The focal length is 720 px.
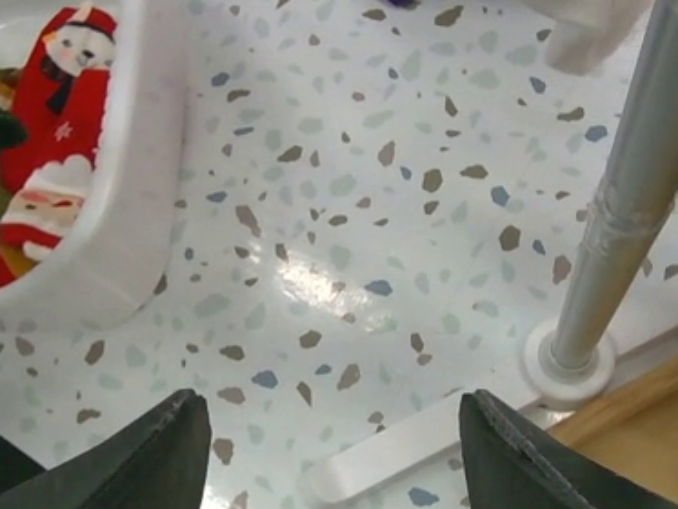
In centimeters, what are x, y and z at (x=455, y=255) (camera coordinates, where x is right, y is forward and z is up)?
(8.1, 50.3, -0.1)

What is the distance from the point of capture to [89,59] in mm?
575

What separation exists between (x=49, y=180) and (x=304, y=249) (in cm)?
19.5

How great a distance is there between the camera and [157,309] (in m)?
0.534

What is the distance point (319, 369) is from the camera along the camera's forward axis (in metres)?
0.494

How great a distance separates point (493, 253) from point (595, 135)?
0.370ft

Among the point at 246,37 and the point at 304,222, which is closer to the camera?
the point at 304,222

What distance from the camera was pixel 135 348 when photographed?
0.526 metres

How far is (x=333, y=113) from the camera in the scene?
561 mm

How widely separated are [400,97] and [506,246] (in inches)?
5.65

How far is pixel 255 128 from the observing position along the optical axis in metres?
0.570

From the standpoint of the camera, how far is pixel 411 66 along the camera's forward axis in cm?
56.1

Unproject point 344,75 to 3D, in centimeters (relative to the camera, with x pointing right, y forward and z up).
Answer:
(0.4, 57.1, 13.8)

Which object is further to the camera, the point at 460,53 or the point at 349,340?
the point at 460,53

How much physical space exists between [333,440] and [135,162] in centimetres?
22.0

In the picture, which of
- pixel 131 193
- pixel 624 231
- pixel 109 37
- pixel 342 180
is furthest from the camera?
pixel 109 37

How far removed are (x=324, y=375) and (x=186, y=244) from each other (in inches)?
5.92

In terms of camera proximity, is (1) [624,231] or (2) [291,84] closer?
(1) [624,231]

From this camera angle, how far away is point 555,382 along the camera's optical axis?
433mm

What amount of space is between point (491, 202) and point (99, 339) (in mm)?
307

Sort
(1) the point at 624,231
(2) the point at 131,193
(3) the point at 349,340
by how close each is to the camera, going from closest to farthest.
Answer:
(1) the point at 624,231
(2) the point at 131,193
(3) the point at 349,340

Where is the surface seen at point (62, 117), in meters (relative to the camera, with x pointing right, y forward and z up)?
(-0.209, 0.551, 0.103)

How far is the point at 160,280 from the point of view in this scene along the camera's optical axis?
0.541 m
